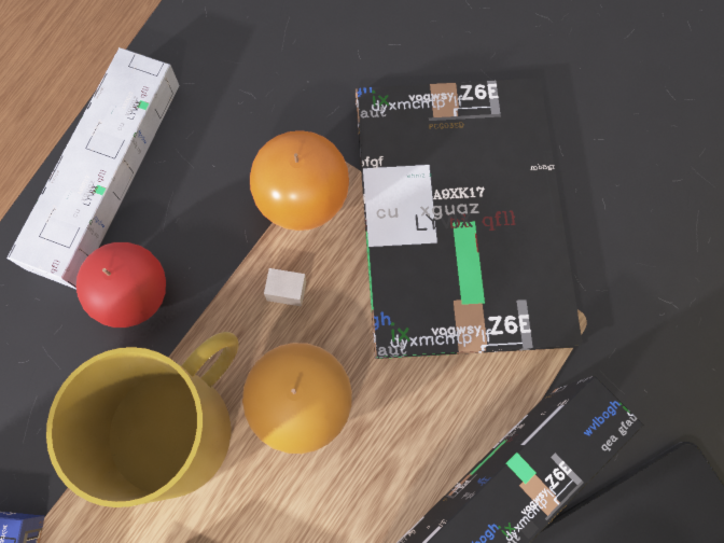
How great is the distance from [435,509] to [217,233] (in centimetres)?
26.2

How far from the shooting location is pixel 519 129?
54.8 centimetres

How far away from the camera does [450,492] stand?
0.465m

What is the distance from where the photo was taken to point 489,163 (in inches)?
21.22

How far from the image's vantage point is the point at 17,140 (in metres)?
1.501

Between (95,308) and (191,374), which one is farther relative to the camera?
(95,308)

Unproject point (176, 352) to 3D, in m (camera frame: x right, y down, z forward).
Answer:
(-0.139, 0.061, 0.500)

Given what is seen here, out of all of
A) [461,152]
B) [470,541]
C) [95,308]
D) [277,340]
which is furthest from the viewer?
[461,152]

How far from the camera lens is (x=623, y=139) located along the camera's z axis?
0.562m

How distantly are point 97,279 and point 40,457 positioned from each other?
0.140 meters

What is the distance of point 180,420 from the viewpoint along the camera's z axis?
483 mm

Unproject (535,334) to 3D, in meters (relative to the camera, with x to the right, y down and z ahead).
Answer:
(0.127, 0.046, 0.502)

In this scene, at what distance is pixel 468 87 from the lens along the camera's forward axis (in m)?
0.557

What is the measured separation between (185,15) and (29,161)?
108.1 centimetres

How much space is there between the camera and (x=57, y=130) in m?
1.510

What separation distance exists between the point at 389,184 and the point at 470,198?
64 millimetres

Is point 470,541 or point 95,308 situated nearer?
point 470,541
